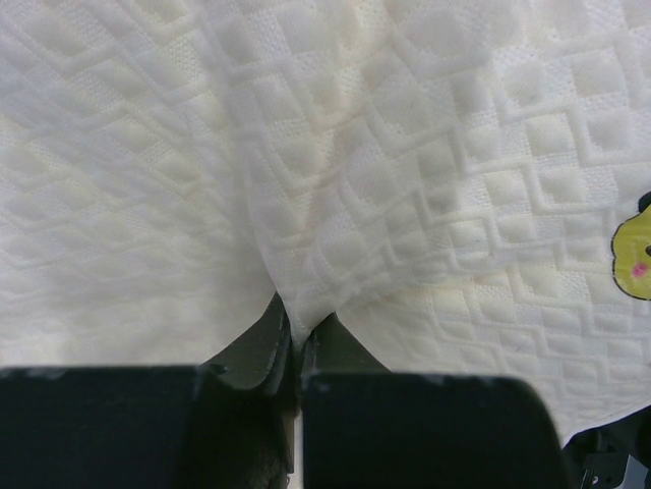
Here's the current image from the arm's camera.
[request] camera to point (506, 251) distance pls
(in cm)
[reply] 15.2 cm
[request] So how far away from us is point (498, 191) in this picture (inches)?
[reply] 5.8 in
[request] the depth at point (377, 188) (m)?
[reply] 0.137 m
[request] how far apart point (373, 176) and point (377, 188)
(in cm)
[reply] 0.4 cm
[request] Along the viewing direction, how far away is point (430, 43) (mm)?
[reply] 124 mm
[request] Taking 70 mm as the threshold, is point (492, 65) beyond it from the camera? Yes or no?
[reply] Yes
